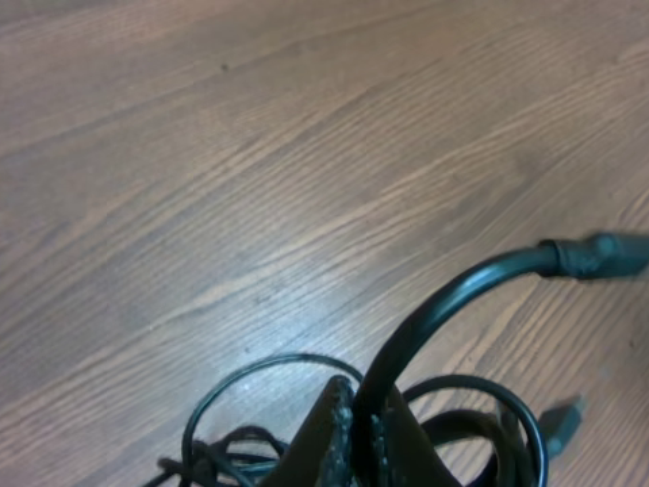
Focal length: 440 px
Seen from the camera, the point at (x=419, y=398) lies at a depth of 13.7 inches.
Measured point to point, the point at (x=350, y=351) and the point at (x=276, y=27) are 15.5 inches apart.
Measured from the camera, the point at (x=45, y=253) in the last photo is 14.7 inches away.
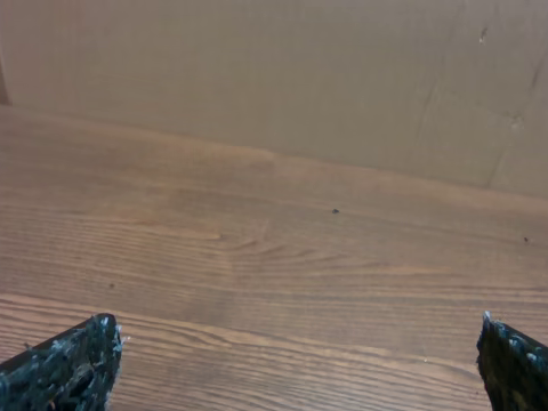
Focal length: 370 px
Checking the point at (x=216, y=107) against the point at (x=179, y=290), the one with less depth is the point at (x=179, y=290).
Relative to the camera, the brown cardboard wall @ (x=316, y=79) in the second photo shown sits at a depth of 22.1 inches.
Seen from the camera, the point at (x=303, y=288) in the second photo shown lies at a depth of 13.7 inches.
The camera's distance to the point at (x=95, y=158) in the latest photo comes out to 20.7 inches.
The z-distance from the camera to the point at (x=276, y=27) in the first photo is 21.0 inches.
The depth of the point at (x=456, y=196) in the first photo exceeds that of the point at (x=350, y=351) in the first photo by 3.3 inches.
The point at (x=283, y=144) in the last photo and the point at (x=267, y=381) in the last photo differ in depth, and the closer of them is the point at (x=267, y=381) in the last photo.
